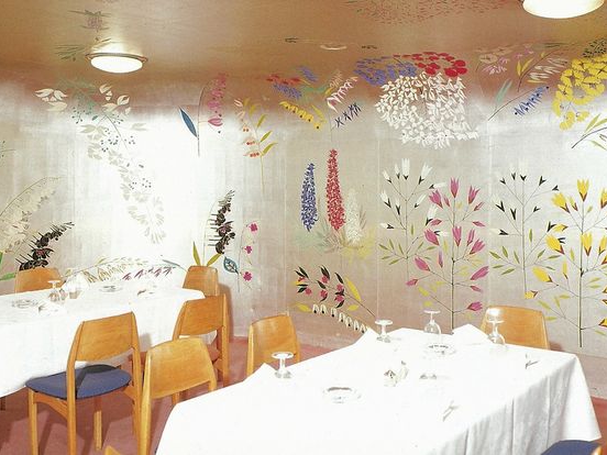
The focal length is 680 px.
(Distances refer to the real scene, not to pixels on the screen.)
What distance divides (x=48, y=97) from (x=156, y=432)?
11.0 feet

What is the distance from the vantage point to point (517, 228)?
200 inches

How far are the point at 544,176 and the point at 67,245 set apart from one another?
4156mm

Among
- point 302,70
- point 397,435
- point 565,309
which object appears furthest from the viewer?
point 302,70

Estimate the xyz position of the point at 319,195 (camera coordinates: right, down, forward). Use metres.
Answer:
(0.15, -0.30, 6.30)

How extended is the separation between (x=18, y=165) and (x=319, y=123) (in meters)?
2.66

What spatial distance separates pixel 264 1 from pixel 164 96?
10.1 feet

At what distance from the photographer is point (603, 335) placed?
4.74 meters

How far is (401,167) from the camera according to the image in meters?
5.71

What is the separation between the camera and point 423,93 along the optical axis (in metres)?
5.51

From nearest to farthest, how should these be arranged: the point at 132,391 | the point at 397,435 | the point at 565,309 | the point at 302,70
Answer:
1. the point at 397,435
2. the point at 132,391
3. the point at 565,309
4. the point at 302,70

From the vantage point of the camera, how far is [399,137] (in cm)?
570

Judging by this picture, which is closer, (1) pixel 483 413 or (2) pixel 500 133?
(1) pixel 483 413

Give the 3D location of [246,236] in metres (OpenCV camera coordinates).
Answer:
(-0.56, 0.09, 6.75)

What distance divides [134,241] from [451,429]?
15.9ft

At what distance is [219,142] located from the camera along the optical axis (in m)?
6.69

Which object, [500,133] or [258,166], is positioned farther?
[258,166]

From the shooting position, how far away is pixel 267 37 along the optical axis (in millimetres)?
4598

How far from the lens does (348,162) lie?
19.8 ft

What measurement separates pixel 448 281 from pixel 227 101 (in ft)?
9.03

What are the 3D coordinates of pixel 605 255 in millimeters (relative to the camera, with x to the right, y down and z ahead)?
(2117, 197, 4705)

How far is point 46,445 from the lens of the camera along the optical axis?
3.92 m

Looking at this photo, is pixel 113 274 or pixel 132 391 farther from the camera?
pixel 113 274
